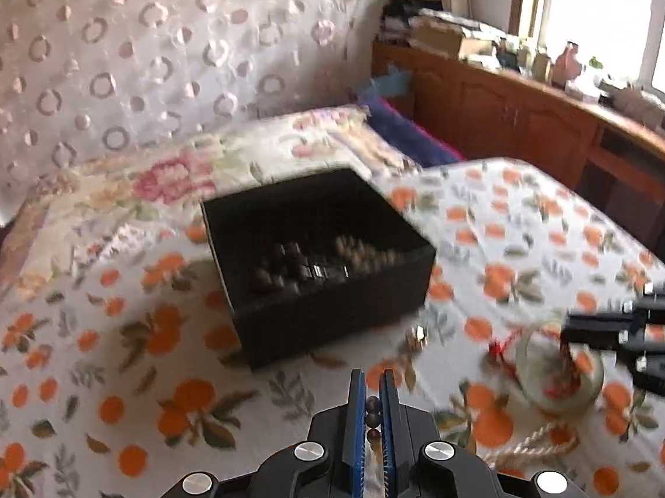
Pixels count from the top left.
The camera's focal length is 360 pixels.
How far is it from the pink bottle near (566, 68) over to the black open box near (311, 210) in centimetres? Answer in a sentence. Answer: The straight-line distance between the pink bottle near (566, 68) and the black open box near (311, 210) is 155.4 cm.
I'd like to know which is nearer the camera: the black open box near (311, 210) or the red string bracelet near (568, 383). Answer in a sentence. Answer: Out of the black open box near (311, 210) and the red string bracelet near (568, 383), closest to the camera is the red string bracelet.
